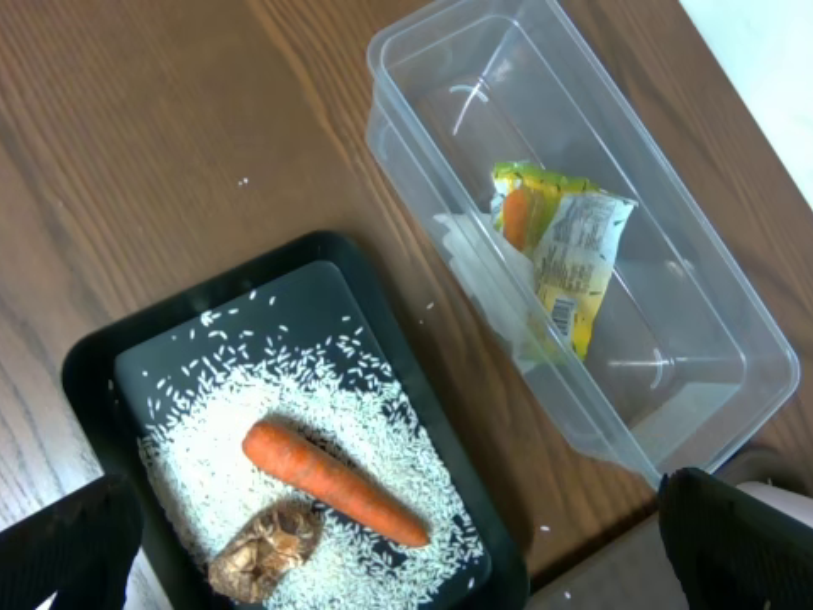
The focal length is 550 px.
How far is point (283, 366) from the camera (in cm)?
36.7
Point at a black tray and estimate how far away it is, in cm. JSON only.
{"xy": [110, 422], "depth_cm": 33.5}
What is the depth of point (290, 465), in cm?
33.3
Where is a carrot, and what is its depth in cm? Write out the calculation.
Position in the image: (280, 451)
Endpoints: (248, 435), (425, 531)
Size in pixels = sqrt((425 - 248)^2 + (531 - 435)^2) = 201 px
True size ≈ 13.1 cm
Distance from the camera = focal length * true size / size in pixels = 550 * 13.1 / 201 = 35.8 cm
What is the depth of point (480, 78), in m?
0.430
